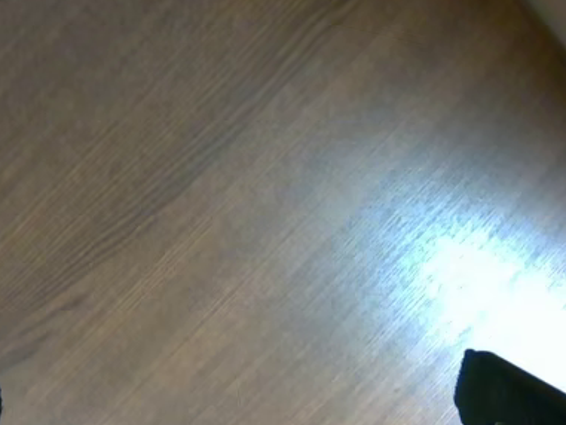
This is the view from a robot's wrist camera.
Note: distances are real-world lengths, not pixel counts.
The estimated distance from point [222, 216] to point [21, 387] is 7.4 in.
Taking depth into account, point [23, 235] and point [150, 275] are 3.6 in apart.
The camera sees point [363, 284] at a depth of 14.7 in.
